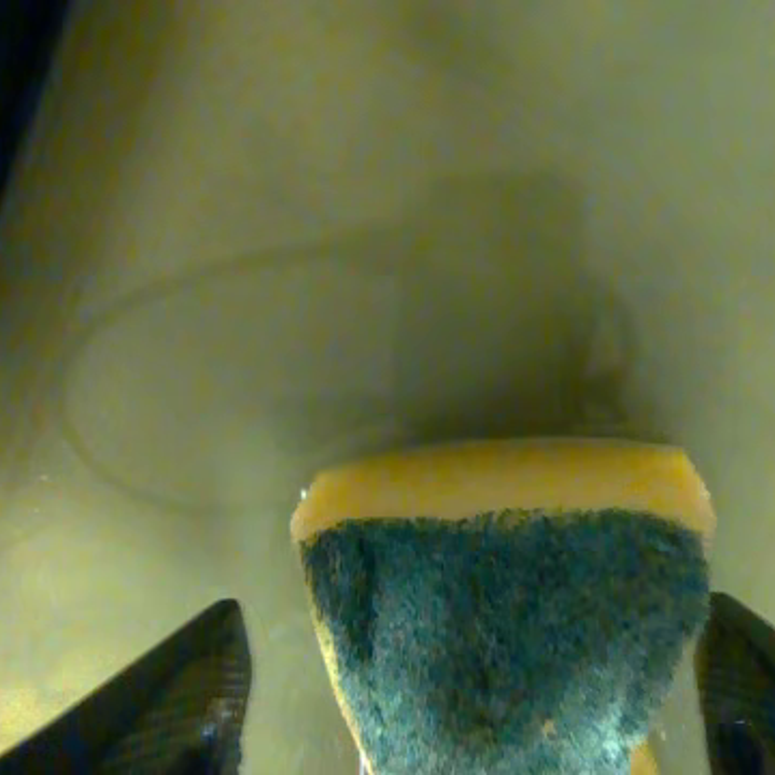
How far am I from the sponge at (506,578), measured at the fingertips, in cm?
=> Something like 2.0 cm.
